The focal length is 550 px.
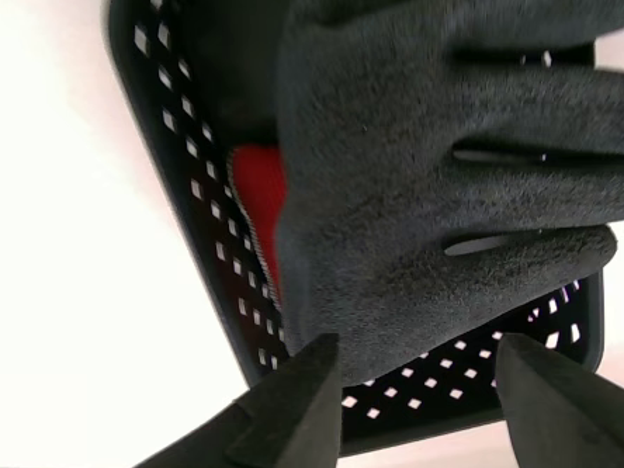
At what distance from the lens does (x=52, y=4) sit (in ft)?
0.673

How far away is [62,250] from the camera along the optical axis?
0.242m

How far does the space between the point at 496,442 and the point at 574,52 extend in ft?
0.766

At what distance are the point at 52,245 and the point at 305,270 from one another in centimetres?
13.8

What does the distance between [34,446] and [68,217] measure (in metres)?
0.133

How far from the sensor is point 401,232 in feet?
0.479

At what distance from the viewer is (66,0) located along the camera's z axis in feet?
0.671

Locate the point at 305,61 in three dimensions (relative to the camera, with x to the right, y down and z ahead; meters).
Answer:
(-0.001, -0.042, 0.137)

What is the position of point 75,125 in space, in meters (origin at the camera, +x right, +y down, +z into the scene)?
(-0.091, -0.041, 0.222)

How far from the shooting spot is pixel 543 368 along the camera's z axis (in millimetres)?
81

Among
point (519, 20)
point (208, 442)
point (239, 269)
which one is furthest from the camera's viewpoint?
point (239, 269)

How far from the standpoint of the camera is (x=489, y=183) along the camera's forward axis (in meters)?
0.143

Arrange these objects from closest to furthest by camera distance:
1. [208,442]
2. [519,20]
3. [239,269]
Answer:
[208,442]
[519,20]
[239,269]

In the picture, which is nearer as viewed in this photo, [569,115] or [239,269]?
[569,115]

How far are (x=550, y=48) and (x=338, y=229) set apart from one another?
0.072 meters

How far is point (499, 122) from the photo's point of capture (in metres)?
0.139

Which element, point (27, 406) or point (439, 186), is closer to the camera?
point (439, 186)

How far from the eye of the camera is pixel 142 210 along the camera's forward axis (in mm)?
235

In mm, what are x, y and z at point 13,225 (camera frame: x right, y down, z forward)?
(-123, -3, 238)

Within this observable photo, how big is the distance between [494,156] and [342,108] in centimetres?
4.6

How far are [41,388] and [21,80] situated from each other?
14.4 centimetres

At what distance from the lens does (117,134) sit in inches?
8.77

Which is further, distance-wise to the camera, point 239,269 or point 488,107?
point 239,269
